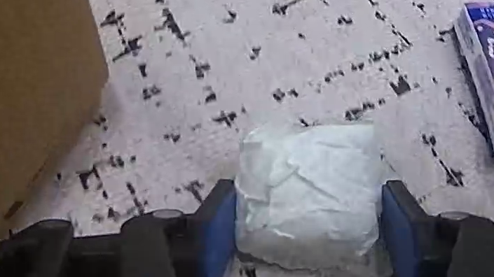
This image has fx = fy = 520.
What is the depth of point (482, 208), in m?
0.172
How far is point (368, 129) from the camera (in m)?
0.148
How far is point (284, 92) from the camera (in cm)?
18.8
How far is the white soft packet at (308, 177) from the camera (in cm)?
14.4
